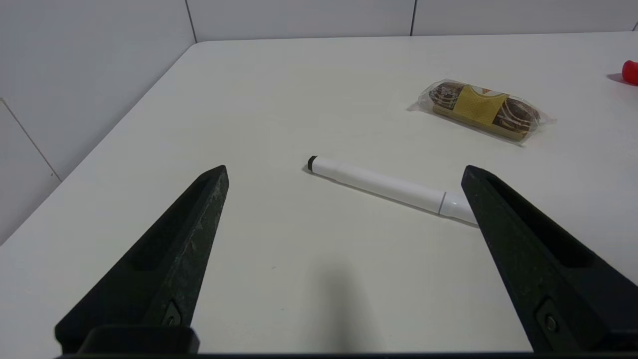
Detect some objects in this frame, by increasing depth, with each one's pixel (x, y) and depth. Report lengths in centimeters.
- white marker pen: [445, 204]; 23.3 cm
- wrapped chocolate snack cake: [506, 115]; 30.4 cm

